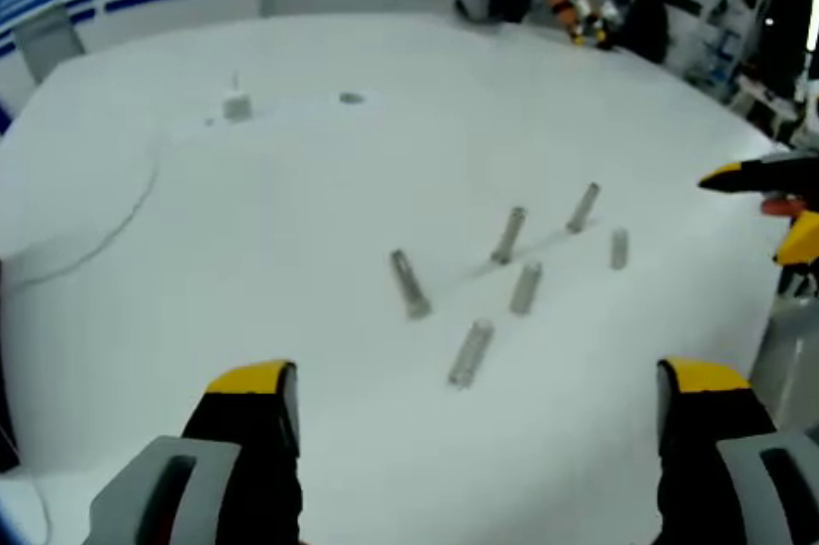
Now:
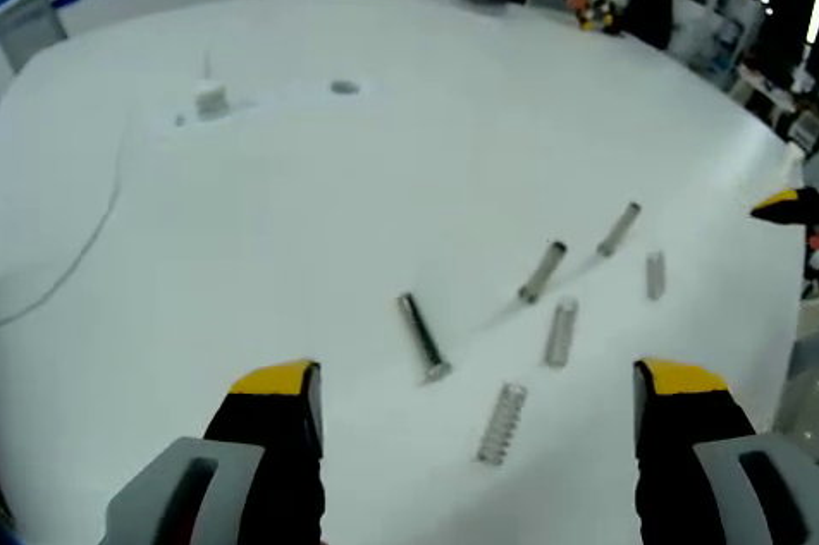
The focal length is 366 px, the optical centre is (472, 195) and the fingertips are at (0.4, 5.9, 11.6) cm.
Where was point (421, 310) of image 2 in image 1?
[409, 263]
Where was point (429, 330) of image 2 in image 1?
[415, 280]
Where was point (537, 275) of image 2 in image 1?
[507, 242]
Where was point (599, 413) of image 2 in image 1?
[560, 355]
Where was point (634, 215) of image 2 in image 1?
[594, 195]
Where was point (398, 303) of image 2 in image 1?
[390, 257]
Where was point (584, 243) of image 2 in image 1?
[552, 220]
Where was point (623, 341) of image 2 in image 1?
[587, 300]
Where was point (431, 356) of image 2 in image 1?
[415, 298]
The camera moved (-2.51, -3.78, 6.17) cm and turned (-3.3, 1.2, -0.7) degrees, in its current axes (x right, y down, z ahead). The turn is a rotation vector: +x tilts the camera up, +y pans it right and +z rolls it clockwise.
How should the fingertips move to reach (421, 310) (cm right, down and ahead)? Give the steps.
Same point in image 1: (409, 263)
Lens distortion: small
Corrected for the turn = (409, 263) rotated by (3.3, -1.2, 0.7) degrees = (401, 241)
Shift in y = 241 - 310 = -69 px
Pixels from centre = 241 - 195 = 46 px
Depth = (focal length * move down - pixels from centre * move ahead) / shift = (366 * (-3.78) - 46 * 6.17) / (-69) = (-1383.48 - 283.82) / (-69) = -1667.3 / (-69) = 24.2 cm
Right of the camera: about -3.5 cm
Down from the camera: about 7.9 cm
Offset = (right, down, depth) - fingertips = (-3.5, 7.9, 24.2) - (0.4, 5.9, 11.6) = (-3.9, 2.0, 12.6) cm
Would closing now pinch that exact spot? no
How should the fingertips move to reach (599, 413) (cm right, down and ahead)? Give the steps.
Same point in image 1: (560, 355)
Lens distortion: too large to triangulate
Estimated depth: about 20.4 cm
Right of the camera: about 8.6 cm
Down from the camera: about 14.7 cm
Offset = (right, down, depth) - fingertips = (8.6, 14.7, 20.4) - (0.4, 5.9, 11.6) = (8.2, 8.8, 8.8) cm
Would closing now pinch that exact spot? no
